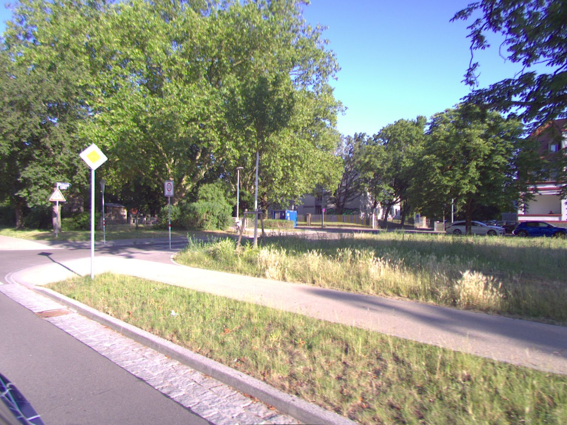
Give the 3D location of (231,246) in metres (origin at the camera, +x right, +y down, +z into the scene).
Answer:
(-1.53, 0.98, 10.46)

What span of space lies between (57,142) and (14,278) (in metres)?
17.4

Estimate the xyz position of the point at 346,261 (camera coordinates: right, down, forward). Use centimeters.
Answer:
(140, 107, 790)

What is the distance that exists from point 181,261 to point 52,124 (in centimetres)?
1528

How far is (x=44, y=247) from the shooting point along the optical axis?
51.9ft

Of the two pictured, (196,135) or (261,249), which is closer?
(261,249)

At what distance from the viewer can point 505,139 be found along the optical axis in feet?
88.0

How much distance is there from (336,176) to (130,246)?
3585 centimetres

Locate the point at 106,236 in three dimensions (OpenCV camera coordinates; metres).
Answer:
(-10.88, 1.43, 21.75)

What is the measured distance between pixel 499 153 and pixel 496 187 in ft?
8.30

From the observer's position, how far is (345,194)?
6319 cm

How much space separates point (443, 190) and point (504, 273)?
23.9 m

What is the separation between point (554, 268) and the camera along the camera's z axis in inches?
284

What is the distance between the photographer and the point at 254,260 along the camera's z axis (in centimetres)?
925

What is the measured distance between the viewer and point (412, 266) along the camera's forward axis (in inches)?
285

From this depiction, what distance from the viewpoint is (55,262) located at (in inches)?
414

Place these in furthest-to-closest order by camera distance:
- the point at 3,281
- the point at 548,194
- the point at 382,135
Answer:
the point at 382,135, the point at 548,194, the point at 3,281

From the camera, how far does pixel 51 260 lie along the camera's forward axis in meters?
11.1

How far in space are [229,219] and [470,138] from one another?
845 inches

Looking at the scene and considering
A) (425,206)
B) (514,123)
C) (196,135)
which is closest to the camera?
(196,135)

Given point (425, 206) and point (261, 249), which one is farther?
point (425, 206)

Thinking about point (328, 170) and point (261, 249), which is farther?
point (328, 170)

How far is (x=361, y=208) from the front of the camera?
69277 mm
